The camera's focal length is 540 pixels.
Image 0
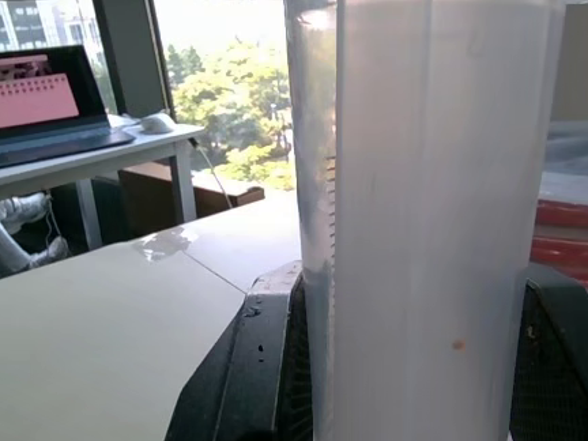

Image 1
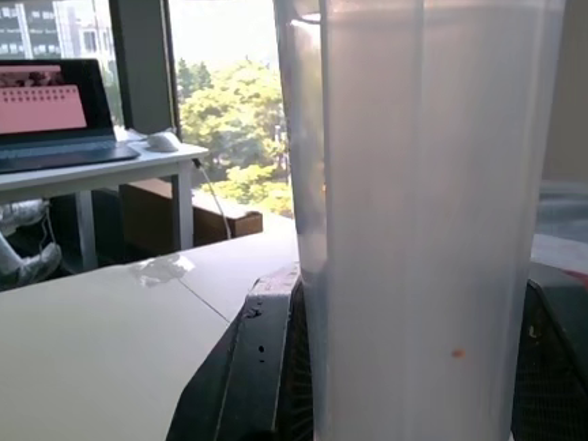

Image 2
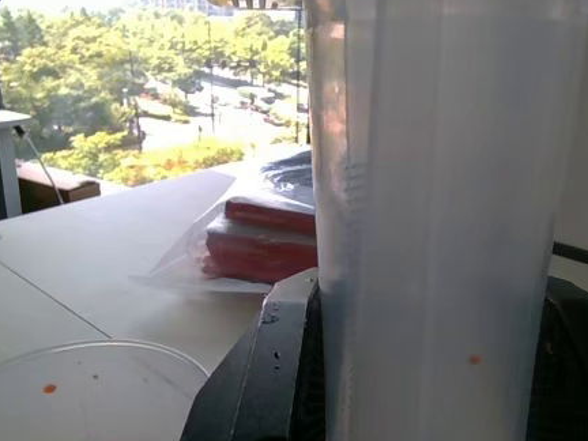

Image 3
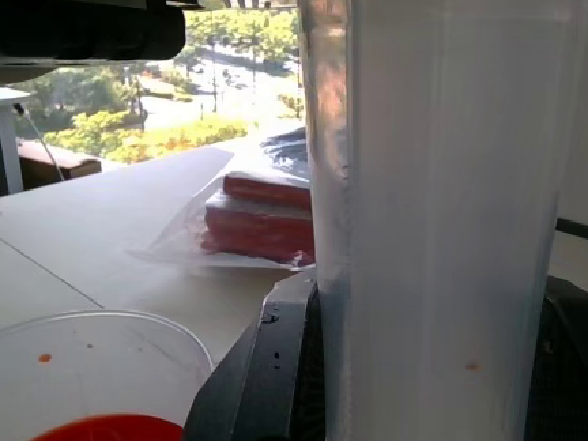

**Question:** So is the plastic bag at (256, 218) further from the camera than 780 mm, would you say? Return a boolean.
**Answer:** false

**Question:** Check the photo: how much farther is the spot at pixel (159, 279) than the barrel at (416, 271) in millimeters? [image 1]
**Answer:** 516 mm

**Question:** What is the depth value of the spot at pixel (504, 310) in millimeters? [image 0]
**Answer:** 73 mm

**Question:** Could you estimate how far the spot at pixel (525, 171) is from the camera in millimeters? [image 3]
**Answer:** 67 mm

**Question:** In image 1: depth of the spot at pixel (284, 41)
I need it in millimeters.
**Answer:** 72 mm

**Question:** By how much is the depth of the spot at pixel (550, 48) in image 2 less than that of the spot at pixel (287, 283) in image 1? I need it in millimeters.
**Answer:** 22 mm

